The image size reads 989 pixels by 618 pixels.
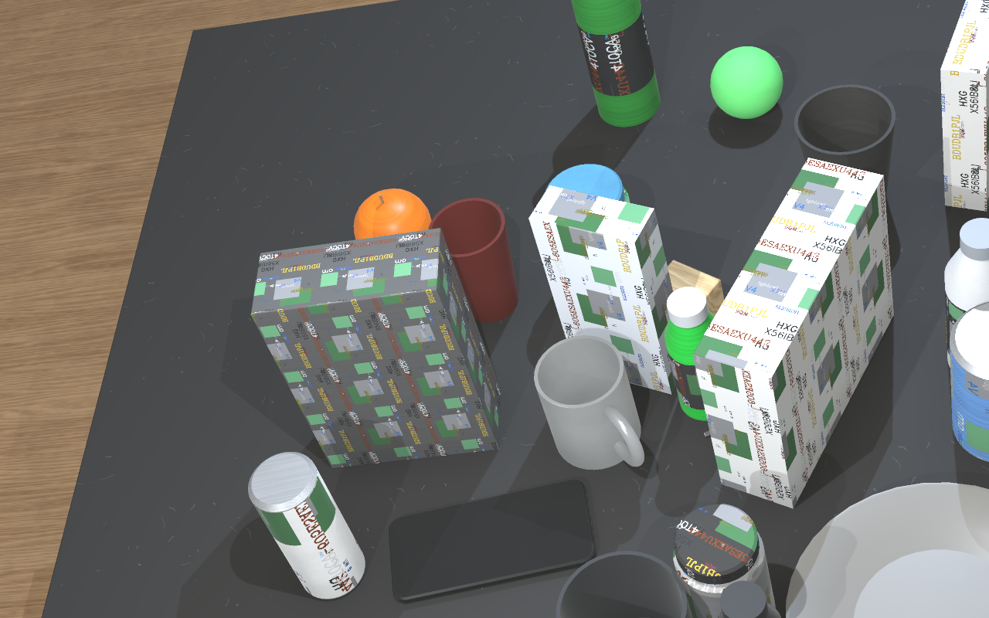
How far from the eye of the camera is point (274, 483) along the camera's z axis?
121.2 centimetres

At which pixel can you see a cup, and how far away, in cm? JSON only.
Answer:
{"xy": [847, 128], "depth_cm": 141.8}

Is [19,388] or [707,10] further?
[19,388]

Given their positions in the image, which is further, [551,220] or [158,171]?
[158,171]

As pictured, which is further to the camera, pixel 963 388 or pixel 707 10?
pixel 707 10

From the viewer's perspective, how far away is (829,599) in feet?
3.897

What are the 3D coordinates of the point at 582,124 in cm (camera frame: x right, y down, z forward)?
(8.3, -17.5, 157.7)

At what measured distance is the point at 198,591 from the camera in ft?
4.368

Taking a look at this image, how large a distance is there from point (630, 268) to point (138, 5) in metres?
2.227

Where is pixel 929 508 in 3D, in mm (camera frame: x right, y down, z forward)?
(318, 146, 1211)

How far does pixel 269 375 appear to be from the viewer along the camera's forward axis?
1.463 metres

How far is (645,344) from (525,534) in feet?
0.580

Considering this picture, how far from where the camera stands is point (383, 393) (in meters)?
1.299

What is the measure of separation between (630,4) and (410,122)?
0.916 feet

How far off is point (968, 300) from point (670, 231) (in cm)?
32.0

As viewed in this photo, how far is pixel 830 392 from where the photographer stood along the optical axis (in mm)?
1256

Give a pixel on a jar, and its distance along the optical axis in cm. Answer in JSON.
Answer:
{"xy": [718, 556], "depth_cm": 111.9}

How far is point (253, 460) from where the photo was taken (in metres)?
1.406

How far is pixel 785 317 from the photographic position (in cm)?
116.2
